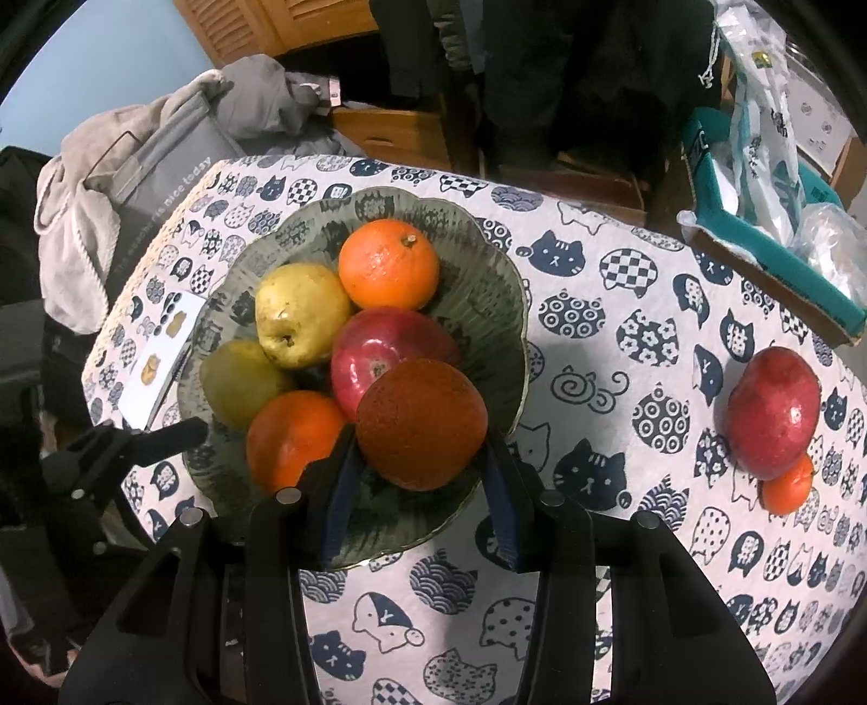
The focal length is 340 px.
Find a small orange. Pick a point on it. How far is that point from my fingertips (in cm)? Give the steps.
Where the fingertips would meet: at (421, 443), depth ≈ 12.9 cm
Small orange: at (386, 263), depth ≈ 18.3 cm
Forward = object depth - fingertip depth = 18.3 - 12.9 = 5.4 cm
Right of the fingertips ≈ -1.9 cm
Down from the fingertips ≈ -8.6 cm
Total distance = √(forward² + right² + down²) = √(5.4² + (-1.9)² + (-8.6)²) = 10.3 cm
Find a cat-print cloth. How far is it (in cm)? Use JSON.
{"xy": [642, 331], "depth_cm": 16.5}
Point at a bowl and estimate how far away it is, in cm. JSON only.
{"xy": [480, 302], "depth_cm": 20.7}
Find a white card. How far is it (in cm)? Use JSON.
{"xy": [163, 353], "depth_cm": 27.5}
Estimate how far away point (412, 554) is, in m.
0.166
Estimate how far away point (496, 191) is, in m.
0.235
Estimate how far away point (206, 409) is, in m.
0.215
